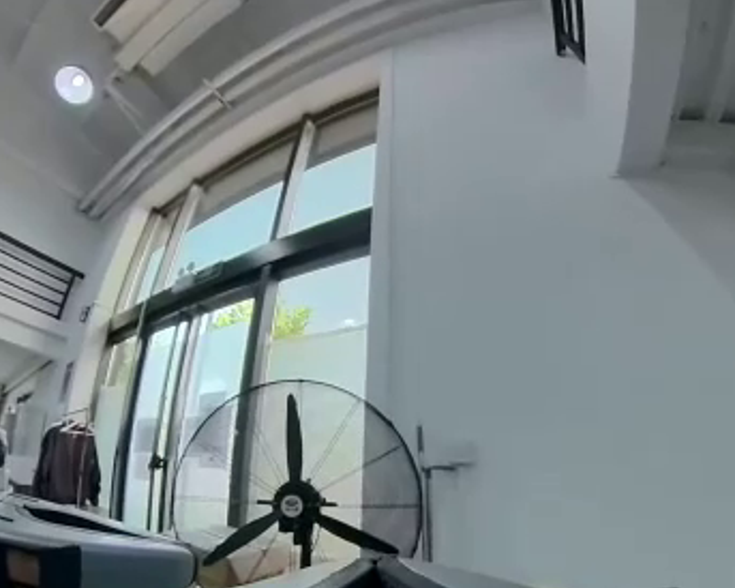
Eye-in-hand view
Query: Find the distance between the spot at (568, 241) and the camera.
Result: Roughly 1151 millimeters from the viewpoint.
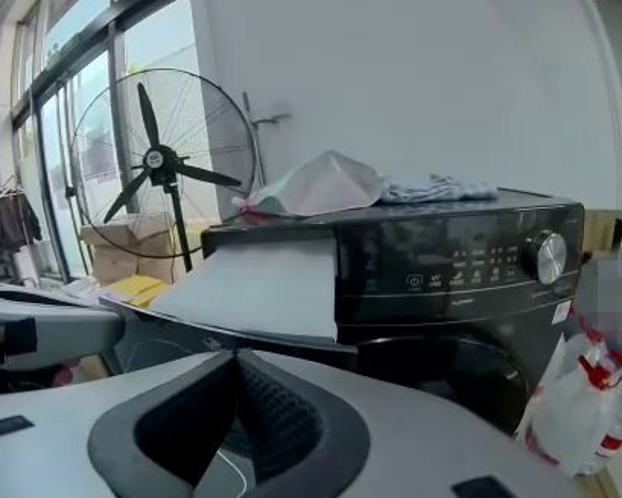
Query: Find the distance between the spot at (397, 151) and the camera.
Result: Roughly 903 millimeters from the viewpoint.
